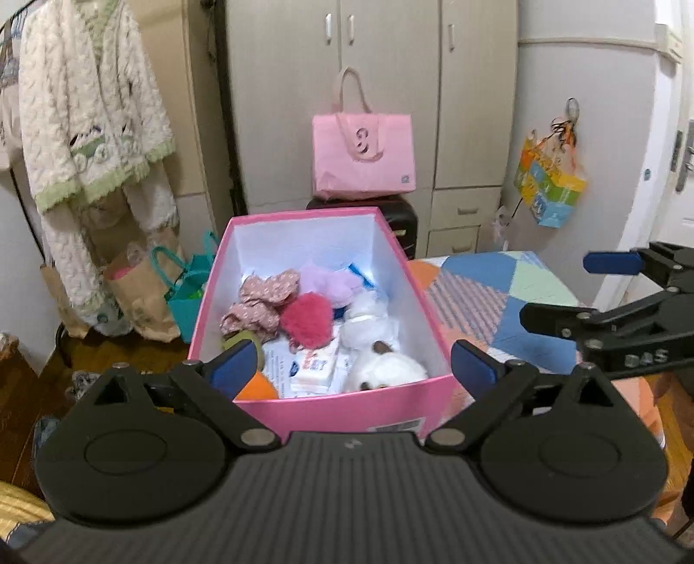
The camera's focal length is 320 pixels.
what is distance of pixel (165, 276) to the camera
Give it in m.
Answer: It's roughly 0.952 metres from the lens.
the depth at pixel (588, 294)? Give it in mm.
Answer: That's 820 millimetres.
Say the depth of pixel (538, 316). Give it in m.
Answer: I'd say 0.163 metres.
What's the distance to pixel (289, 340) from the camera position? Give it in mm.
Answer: 382 millimetres.
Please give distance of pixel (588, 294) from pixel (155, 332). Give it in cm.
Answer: That's roughly 146.6 centimetres.
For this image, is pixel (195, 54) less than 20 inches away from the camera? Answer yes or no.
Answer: no
